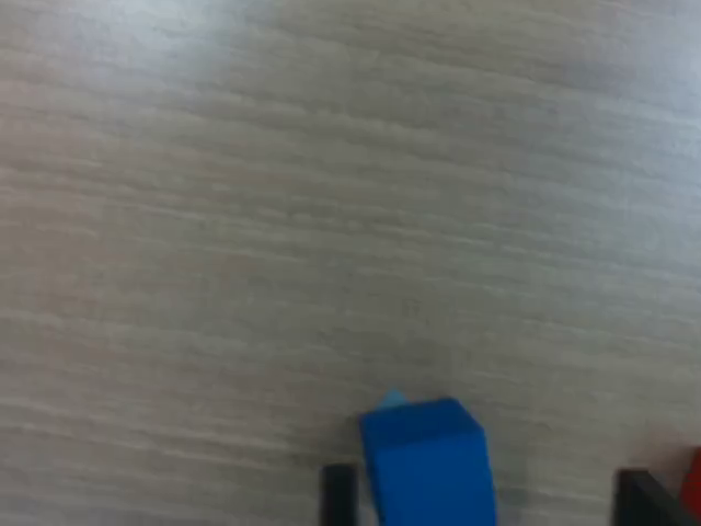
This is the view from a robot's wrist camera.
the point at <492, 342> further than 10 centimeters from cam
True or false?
True
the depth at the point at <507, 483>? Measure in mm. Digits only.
178
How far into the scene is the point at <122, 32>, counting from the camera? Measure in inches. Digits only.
6.3
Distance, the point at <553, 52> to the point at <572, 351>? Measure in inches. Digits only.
3.0
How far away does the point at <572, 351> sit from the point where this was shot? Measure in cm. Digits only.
17.7
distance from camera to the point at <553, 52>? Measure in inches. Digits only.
6.7
